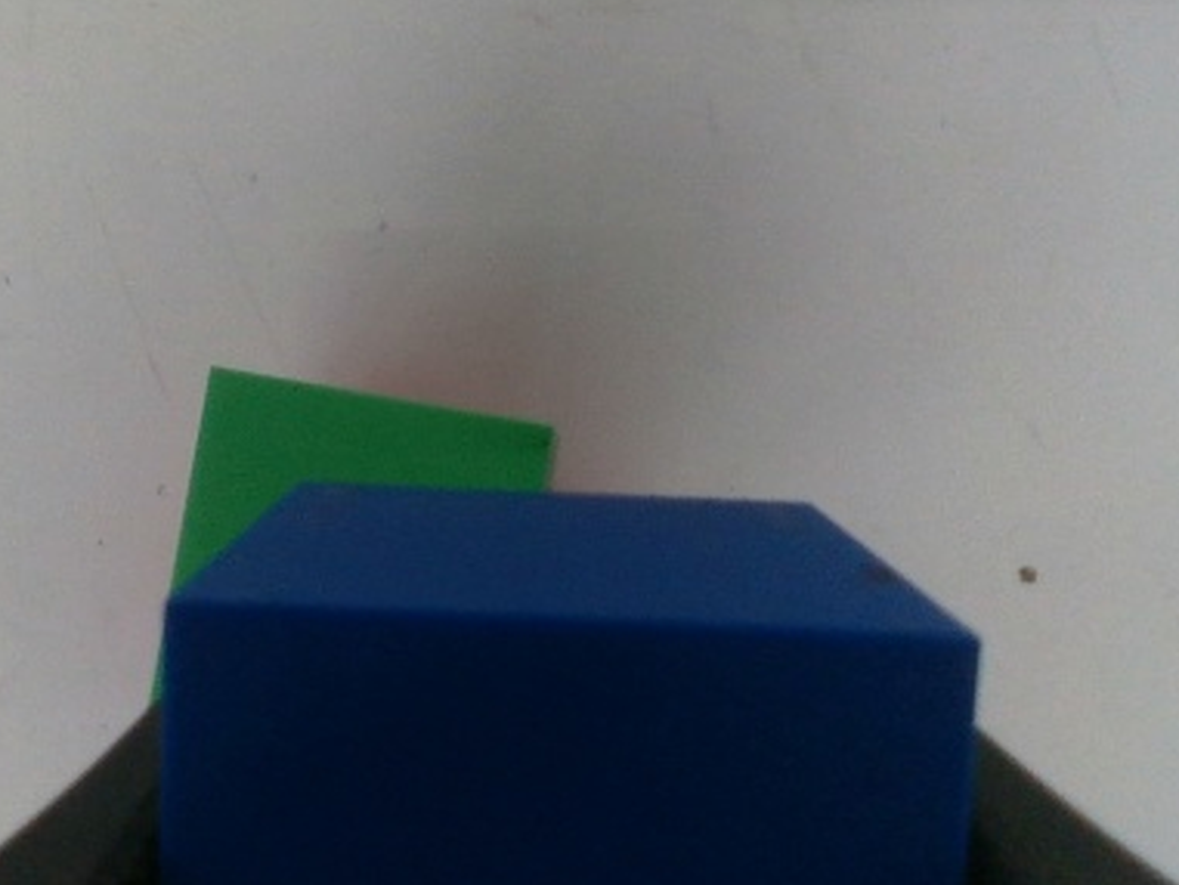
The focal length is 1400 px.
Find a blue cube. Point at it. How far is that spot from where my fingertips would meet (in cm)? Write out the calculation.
Where the fingertips would meet: pixel (536, 804), depth ≈ 11.9 cm
Blue cube: pixel (570, 722), depth ≈ 9.7 cm
Forward = object depth - fingertip depth = 9.7 - 11.9 = -2.2 cm
Right of the fingertips ≈ 0.1 cm
Down from the fingertips ≈ -1.1 cm
Distance = √(forward² + right² + down²) = √((-2.2)² + 0.1² + (-1.1)²) = 2.5 cm
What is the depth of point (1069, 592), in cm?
28.6
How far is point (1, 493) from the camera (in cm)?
29.6
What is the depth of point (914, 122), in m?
0.292
